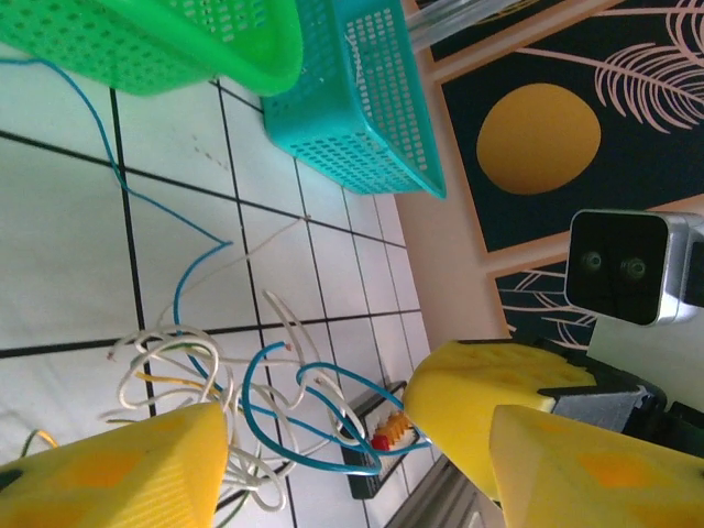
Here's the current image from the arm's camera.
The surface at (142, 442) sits 7.3 cm from the camera.
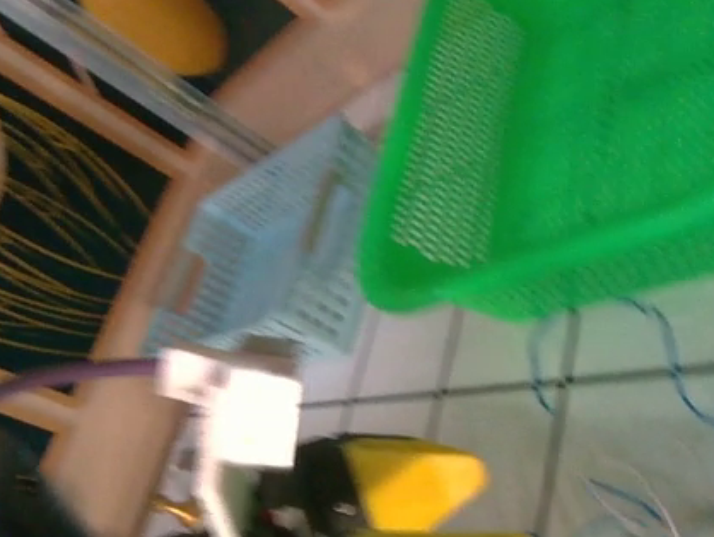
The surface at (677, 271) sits 32.1 cm from the camera.
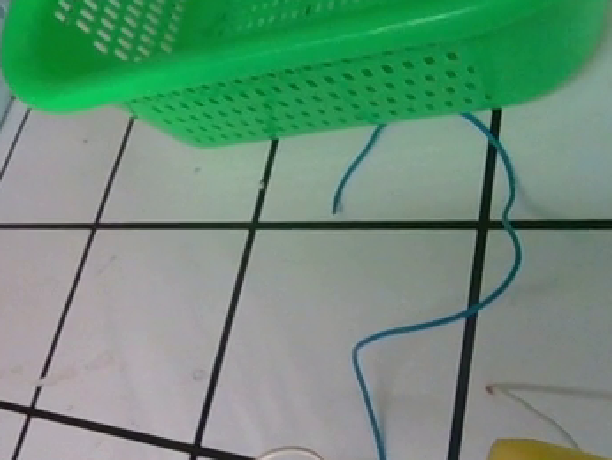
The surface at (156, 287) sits 32.4 cm from the camera.
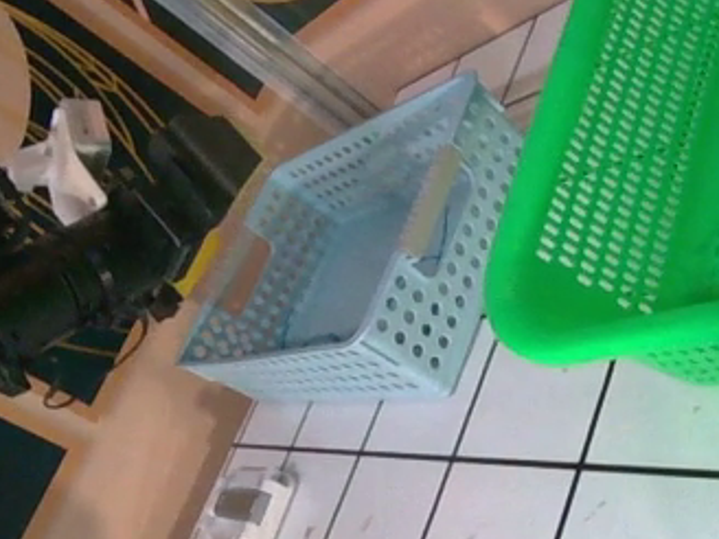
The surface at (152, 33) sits 85.7 cm from the camera.
